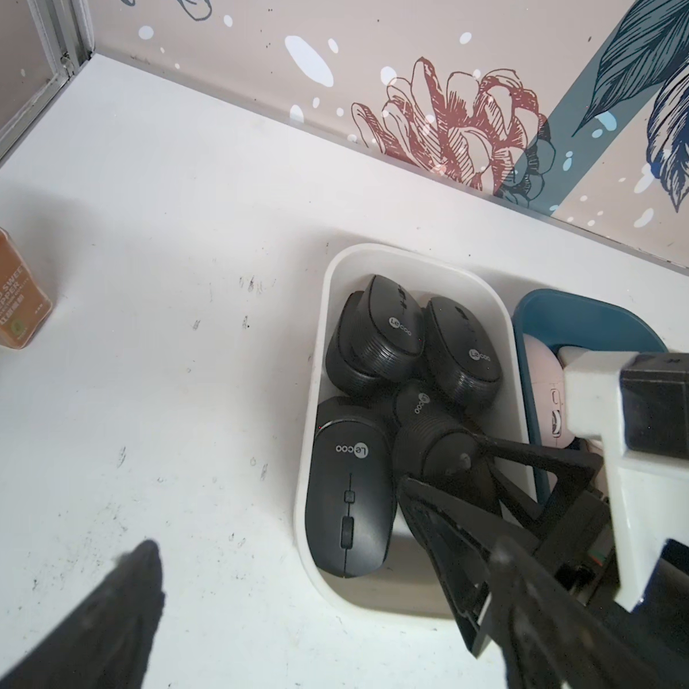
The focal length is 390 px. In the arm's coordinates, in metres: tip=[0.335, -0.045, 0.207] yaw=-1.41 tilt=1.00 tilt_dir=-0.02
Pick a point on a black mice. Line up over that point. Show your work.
Black mice: at (351, 491)
Spot straight below the gripper: (245, 562)
Gap right in the image ≈ 0.055 m
Gap up in the image ≈ 0.036 m
Image right, in the arm's axes = (cos(yaw), sin(yaw)) = (cos(-1.41), sin(-1.41)) = (0.160, -0.987)
Image up, in the arm's axes = (-sin(yaw), cos(yaw)) = (0.987, 0.160)
Move = gap right × image right + gap up × image up = 0.055 × (0.160, -0.987) + 0.036 × (0.987, 0.160) = (0.044, -0.049) m
Goal = tip + move = (0.335, -0.045) + (0.044, -0.049) = (0.379, -0.094) m
Distance to move = √(0.044² + (-0.049)²) = 0.066 m
Lined up before moving (within 0.02 m)? 0.066 ≥ 0.02, so no
